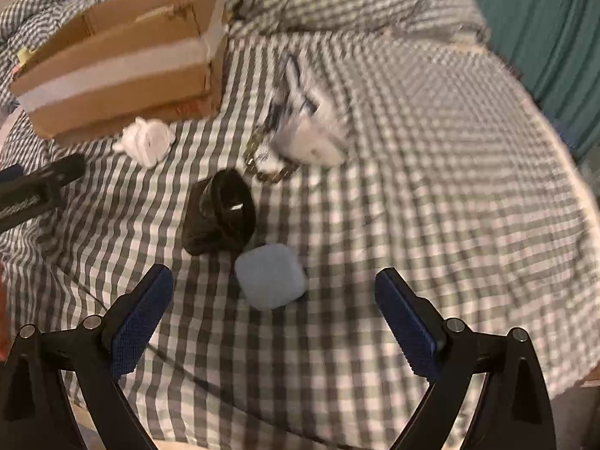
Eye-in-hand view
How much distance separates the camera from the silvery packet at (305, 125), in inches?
7.8 in.
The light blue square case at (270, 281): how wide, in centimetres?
4.9 cm.
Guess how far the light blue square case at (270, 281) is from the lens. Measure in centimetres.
18.6 cm.
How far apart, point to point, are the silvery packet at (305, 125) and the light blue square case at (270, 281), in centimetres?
12.1 cm.
